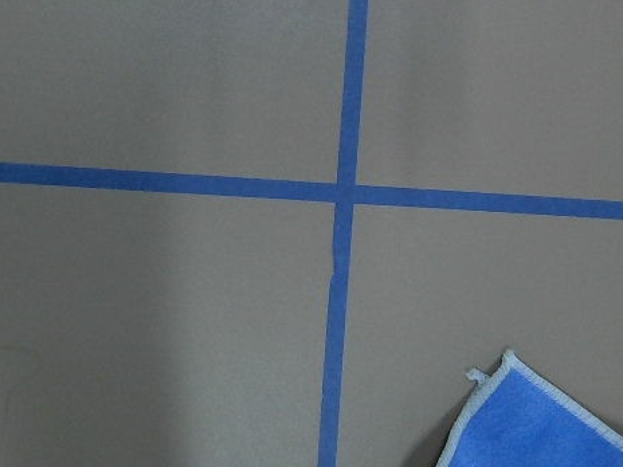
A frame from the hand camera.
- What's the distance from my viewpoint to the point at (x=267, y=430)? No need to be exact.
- 33cm
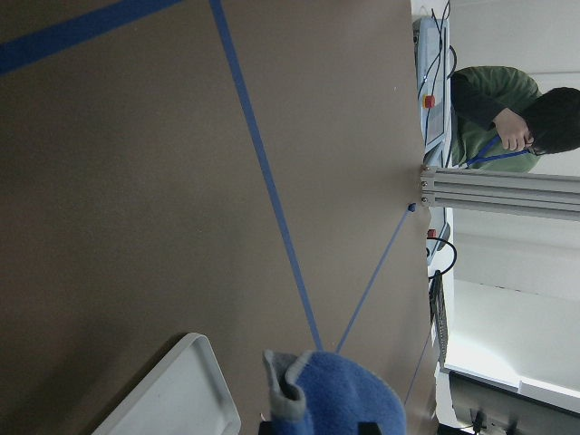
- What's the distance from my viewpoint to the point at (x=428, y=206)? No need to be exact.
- 76cm
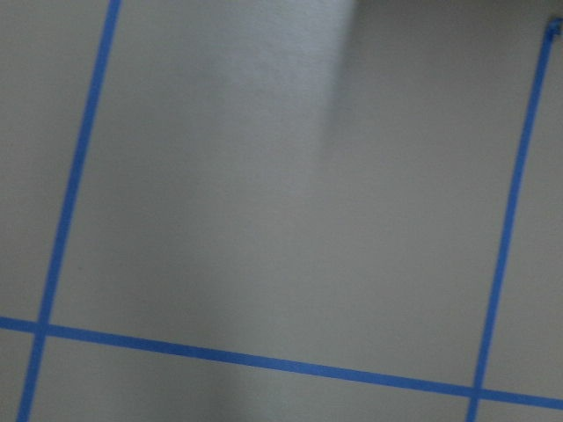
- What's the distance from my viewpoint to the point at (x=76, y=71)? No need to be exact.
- 35cm
